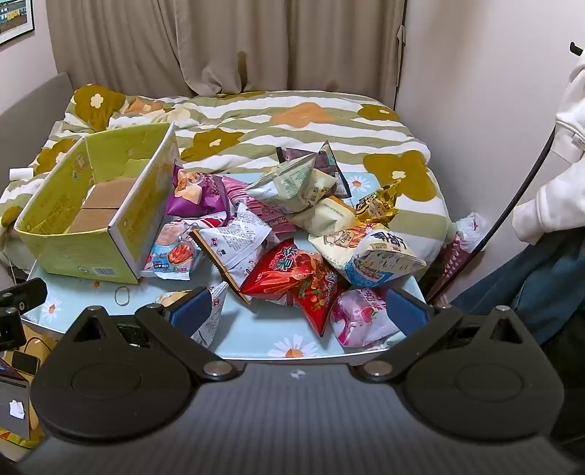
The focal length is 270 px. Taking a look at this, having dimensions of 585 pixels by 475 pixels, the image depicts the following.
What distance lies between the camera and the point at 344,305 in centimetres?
30.8

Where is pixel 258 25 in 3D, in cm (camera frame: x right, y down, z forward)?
(-19.1, -103.7, 112.7)

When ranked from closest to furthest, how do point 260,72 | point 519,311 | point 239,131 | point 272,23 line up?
1. point 519,311
2. point 239,131
3. point 272,23
4. point 260,72

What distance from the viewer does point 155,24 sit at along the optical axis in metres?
1.038

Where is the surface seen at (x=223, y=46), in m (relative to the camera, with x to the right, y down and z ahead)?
(-0.380, -0.941, 1.179)

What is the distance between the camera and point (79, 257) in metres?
0.301

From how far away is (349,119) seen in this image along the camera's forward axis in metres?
1.107

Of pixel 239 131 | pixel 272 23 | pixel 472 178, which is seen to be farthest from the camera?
pixel 272 23

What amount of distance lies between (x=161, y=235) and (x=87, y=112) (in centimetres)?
118.5

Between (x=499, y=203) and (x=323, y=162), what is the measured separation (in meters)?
0.655

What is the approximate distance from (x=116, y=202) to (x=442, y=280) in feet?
3.454

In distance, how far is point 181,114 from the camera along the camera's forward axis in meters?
1.115

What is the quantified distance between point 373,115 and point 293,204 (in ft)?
3.174

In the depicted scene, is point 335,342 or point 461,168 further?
point 461,168

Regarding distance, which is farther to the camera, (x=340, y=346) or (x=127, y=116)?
(x=127, y=116)

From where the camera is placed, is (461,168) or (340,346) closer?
(340,346)

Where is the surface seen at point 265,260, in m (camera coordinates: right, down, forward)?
(-0.038, 0.045, 0.340)

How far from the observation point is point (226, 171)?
858 mm

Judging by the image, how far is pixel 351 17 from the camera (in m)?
1.116

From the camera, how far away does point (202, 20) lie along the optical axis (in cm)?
105.0

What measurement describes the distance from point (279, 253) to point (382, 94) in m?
1.463

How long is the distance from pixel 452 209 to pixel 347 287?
881mm

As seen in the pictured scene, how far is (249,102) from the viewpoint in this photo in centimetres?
118.2
